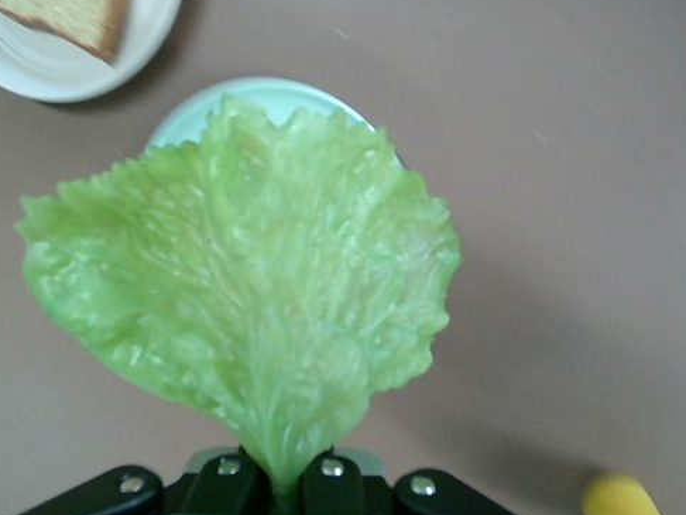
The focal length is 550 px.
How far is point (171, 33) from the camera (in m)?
0.379
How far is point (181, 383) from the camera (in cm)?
12.3
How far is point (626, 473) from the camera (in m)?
0.396
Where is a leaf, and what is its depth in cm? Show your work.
Pixel: (244, 284)
Edge pixels: (122, 376), (388, 138)
Span in pixels = √((388 - 122)² + (376 - 138)²) = 357 px
Physical span ≈ 8.3 cm
Distance = focal length × physical span / span in pixels = 550 × 8.3 / 357 = 12.8 cm
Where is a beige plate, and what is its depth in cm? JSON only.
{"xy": [54, 65], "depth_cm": 38.3}
